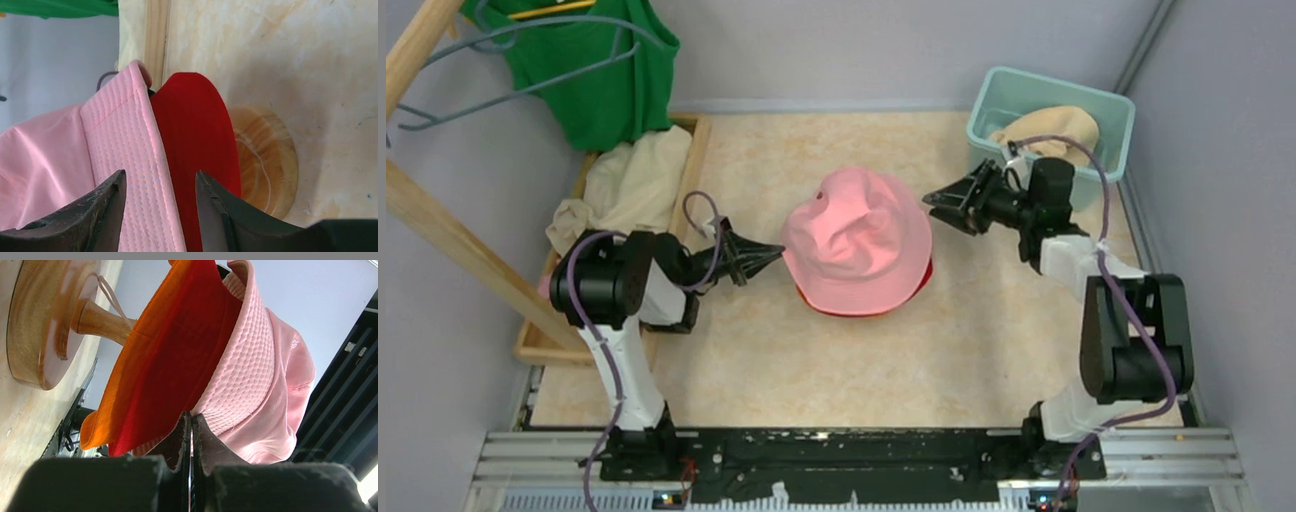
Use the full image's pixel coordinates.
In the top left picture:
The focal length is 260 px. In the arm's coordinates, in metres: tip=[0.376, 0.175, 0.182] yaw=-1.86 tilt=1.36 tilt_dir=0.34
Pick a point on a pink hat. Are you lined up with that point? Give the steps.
Pink hat: at (122, 148)
Where the gripper would land if lowered vertically: (351, 166)
Gap right in the picture ≈ -0.047 m
Gap up in the picture ≈ 0.013 m
Picture right, in the arm's axes = (cos(yaw), sin(yaw)) = (cos(-1.86), sin(-1.86)) = (-0.285, -0.958)
Picture up, in the arm's axes = (-sin(yaw), cos(yaw)) = (0.958, -0.285)
Move = gap right × picture right + gap up × picture up = -0.047 × (-0.285, -0.958) + 0.013 × (0.958, -0.285) = (0.026, 0.041) m
New position = tip + move = (0.376, 0.175) + (0.026, 0.041) = (0.402, 0.216) m
Distance to move = √(0.026² + 0.041²) = 0.049 m
Lined up (within 0.02 m)? 0.049 ≥ 0.02, so no
